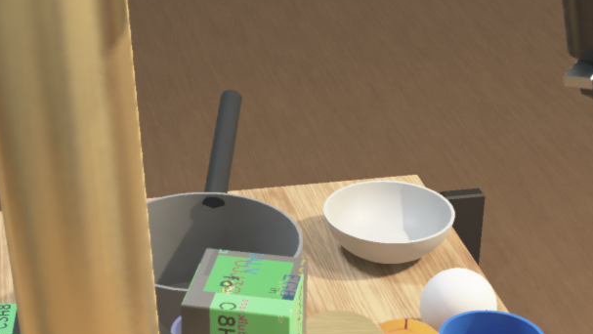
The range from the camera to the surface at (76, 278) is 0.7 meters.
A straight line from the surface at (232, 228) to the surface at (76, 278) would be 0.6 meters long.
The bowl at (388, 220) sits 1.4 meters from the camera.
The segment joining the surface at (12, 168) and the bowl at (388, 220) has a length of 0.7 meters.
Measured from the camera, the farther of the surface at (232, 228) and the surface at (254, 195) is the surface at (254, 195).
